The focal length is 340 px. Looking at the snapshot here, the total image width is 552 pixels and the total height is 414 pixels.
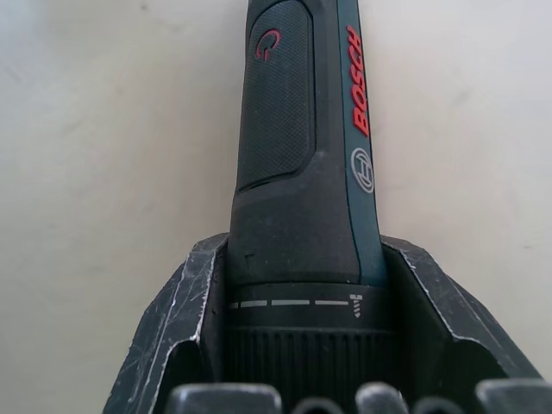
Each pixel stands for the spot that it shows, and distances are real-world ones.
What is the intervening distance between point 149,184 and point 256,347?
0.068m

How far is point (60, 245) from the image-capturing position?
10.7 cm

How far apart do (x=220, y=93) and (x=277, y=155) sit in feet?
0.177

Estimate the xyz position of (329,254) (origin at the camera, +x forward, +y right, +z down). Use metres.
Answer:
(0.072, 0.011, 0.011)

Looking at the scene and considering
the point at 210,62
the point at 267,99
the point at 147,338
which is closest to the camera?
the point at 147,338

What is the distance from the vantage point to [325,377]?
6.5 cm

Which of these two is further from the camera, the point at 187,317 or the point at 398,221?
the point at 398,221

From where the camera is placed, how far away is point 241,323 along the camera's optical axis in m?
0.072

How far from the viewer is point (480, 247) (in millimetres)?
99

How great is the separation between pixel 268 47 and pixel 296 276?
6.3cm

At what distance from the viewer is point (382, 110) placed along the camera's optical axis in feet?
0.379

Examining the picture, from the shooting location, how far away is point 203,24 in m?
0.134

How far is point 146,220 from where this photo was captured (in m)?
0.108

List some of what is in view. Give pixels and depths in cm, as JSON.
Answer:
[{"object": "barrel", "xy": [303, 155], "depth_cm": 7.9}]

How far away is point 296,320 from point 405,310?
25 millimetres

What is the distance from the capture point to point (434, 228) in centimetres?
10.1

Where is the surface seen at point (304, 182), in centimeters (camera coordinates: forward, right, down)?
(7.7, 0.6, -0.5)
